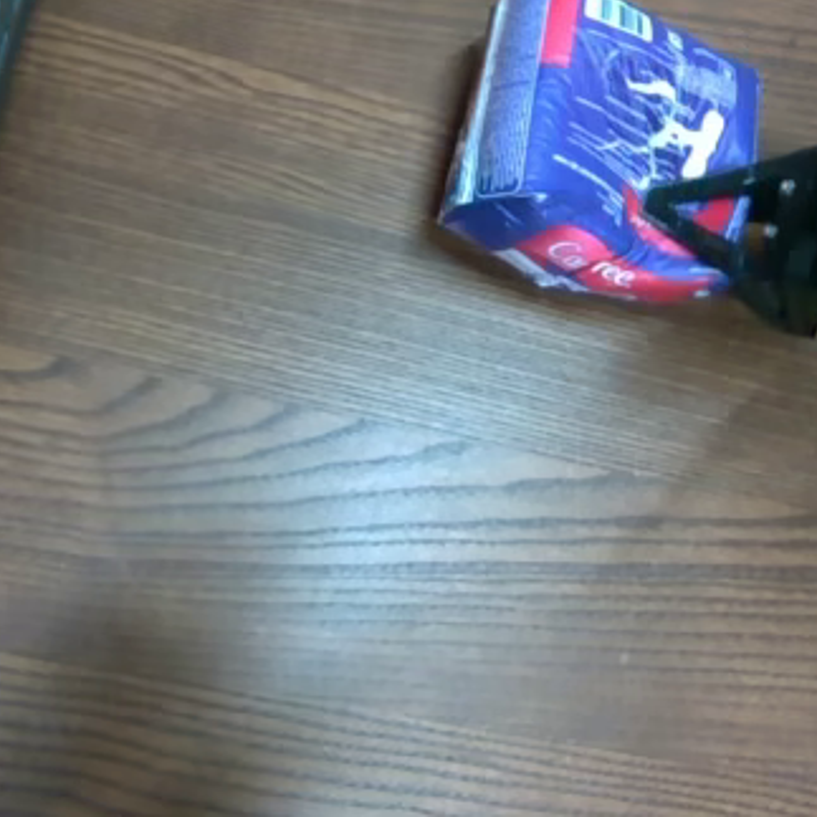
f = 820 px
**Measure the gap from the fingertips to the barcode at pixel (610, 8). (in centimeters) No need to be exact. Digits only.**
35

